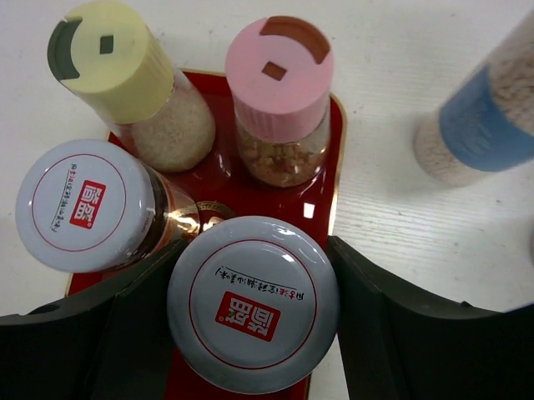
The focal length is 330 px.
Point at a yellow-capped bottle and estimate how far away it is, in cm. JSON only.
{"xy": [106, 57], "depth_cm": 14.4}
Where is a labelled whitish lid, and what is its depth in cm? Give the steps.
Location: (253, 296)
Opposite edges: (168, 305), (339, 305)
Apparent size = 339 − 168 = 171 px
Physical size ≈ 5.8 cm
Distance from the camera = focal length × physical size ÷ apparent size = 330 × 5.8 ÷ 171 = 11.2 cm
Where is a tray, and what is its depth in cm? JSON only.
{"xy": [219, 182], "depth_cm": 24.2}
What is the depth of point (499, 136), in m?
0.157
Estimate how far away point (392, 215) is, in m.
0.232
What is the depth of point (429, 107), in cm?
24.5
